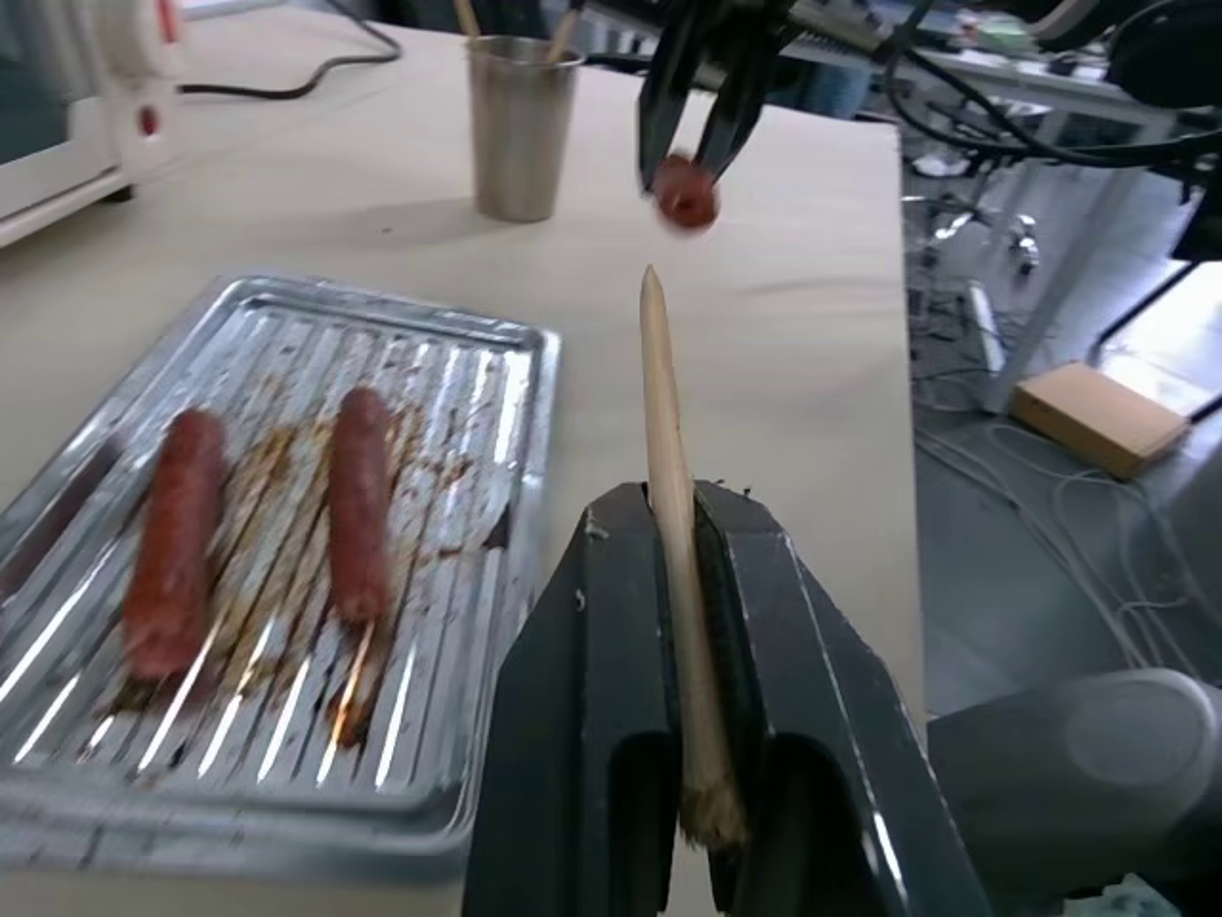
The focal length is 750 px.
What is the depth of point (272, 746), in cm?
16.6
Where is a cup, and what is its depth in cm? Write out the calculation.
Location: (524, 125)
Endpoints: (525, 39), (525, 220)
Apparent span = 220 - 39 = 181 px
Real span ≈ 10.1 cm
Distance from the camera = focal length · real span / apparent span = 750 · 10.1 / 181 = 41.9 cm
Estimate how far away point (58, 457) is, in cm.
22.5
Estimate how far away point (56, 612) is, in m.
0.186
